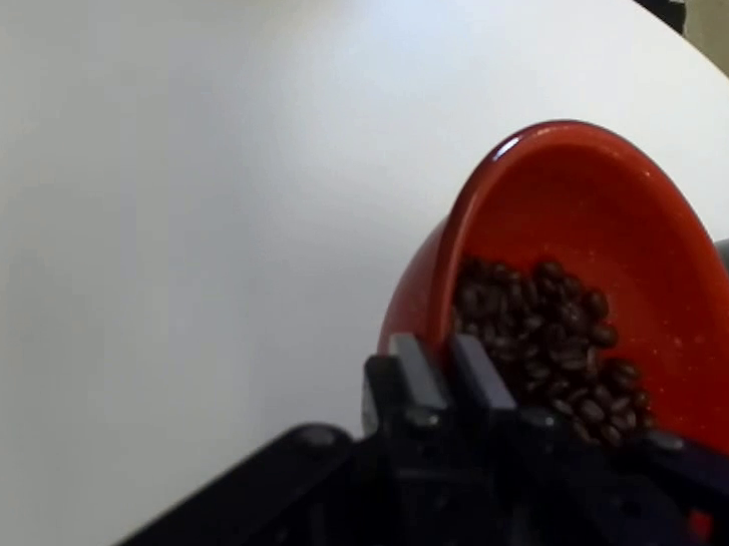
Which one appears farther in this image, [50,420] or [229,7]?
[229,7]

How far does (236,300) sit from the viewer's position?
0.296m

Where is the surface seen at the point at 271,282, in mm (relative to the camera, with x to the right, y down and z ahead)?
(-39, 4, 307)

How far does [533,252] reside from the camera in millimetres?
254

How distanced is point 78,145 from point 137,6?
6.7cm

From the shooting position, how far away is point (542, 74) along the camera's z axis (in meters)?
0.419

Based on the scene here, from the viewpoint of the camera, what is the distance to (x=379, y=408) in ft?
0.461

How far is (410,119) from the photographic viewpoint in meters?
0.363

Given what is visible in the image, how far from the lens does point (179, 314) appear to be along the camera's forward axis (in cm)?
28.2

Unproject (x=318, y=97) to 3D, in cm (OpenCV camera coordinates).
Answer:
(-2.2, -8.0, 33.7)

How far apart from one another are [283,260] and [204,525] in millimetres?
218

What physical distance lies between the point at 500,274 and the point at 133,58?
0.170 meters

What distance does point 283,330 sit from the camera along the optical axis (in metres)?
0.305

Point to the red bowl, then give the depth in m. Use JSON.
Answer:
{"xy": [658, 262], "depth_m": 0.249}

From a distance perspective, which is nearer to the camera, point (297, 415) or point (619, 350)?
point (619, 350)

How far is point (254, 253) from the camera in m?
0.305

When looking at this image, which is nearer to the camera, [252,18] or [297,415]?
[297,415]

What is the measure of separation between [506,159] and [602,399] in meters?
0.086
